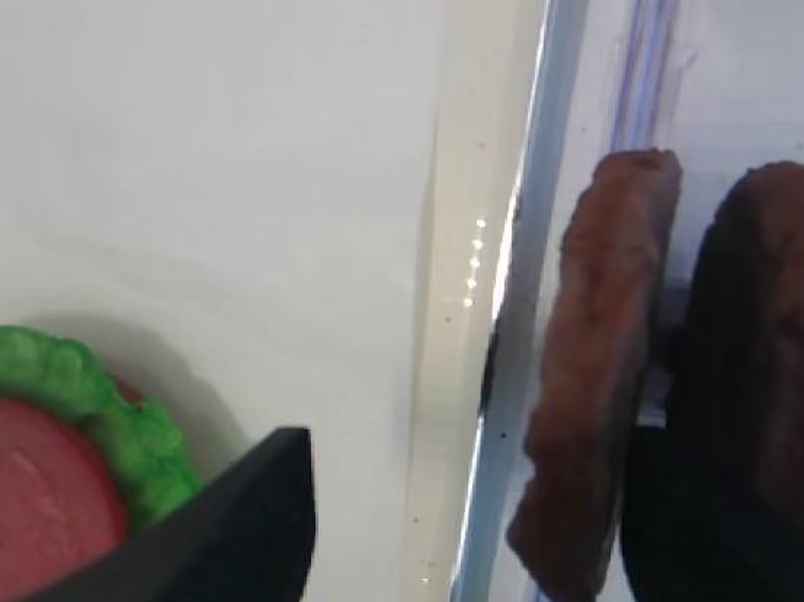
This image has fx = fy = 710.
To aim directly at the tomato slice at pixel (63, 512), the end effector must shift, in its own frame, down.
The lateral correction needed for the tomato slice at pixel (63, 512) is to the left.
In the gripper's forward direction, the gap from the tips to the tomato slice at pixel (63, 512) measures 5.2 centimetres.
